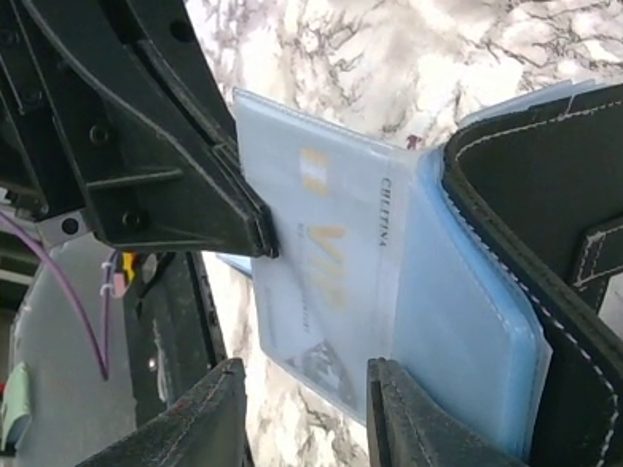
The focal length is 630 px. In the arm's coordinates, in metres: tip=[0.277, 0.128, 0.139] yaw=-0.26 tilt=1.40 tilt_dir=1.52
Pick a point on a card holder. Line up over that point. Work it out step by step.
Card holder: at (542, 180)
Where the gripper would land: (595, 439)
Error right in the picture ≈ 0.051 m, after correcting for the viewing angle (in raw pixels, the point is left of the landing spot)
Error up in the picture ≈ 0.041 m
Picture right, in the arm's axes = (cos(yaw), sin(yaw)) = (cos(-0.26), sin(-0.26)) = (0.966, -0.257)
Picture up, in the arm's axes = (-sin(yaw), cos(yaw)) = (0.257, 0.966)
Move = error right × picture right + error up × picture up = 0.051 × (0.966, -0.257) + 0.041 × (0.257, 0.966) = (0.060, 0.026) m
New position = tip + move = (0.277, 0.128) + (0.060, 0.026) = (0.337, 0.154) m
Length of the move = √(0.060² + 0.026²) = 0.065 m
Lined up before moving (within 0.02 m)? 0.065 ≥ 0.02, so no
